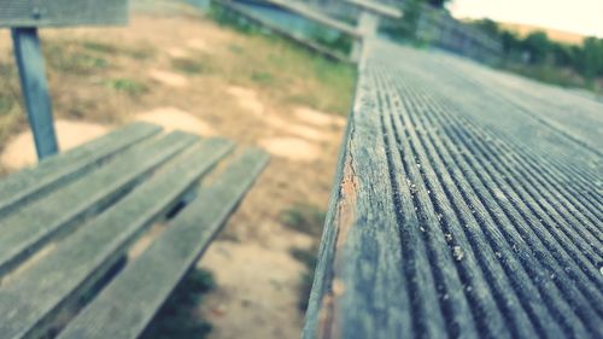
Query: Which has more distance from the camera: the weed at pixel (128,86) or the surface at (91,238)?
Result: the weed at pixel (128,86)
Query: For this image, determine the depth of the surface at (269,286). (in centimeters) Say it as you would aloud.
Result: one hundred forty-four centimetres
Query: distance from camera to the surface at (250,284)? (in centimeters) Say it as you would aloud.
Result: one hundred forty-three centimetres
